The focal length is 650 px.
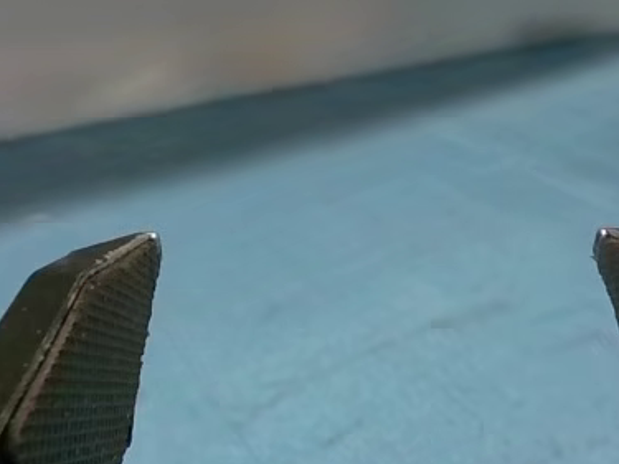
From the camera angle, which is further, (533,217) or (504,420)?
(533,217)

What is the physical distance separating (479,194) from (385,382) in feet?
0.68

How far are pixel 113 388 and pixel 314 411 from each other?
202 millimetres

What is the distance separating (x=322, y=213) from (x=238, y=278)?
91mm

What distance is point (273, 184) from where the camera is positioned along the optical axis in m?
0.48

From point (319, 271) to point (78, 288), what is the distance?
0.30 meters

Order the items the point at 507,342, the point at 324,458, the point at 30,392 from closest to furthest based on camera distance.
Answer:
the point at 30,392 → the point at 324,458 → the point at 507,342

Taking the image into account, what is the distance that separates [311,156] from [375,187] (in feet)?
0.26

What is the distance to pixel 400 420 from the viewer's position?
272 mm

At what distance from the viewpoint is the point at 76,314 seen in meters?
0.08

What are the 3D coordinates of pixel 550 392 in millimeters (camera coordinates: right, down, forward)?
(104, 70, 283)

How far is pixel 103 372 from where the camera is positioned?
0.275ft

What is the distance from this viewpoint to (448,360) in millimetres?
303

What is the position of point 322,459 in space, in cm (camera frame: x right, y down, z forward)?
(0.5, 8.8, 25.6)

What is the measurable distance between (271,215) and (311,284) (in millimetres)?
90

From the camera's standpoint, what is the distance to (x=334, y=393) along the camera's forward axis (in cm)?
28.8

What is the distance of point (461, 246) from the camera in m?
0.39

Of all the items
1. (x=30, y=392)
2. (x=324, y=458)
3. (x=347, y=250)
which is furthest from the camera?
(x=347, y=250)

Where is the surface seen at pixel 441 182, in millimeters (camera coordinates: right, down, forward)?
(96, -36, 475)

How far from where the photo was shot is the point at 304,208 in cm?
44.6

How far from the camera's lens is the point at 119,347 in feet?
0.30

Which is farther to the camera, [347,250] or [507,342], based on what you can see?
[347,250]

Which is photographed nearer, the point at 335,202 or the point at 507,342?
the point at 507,342
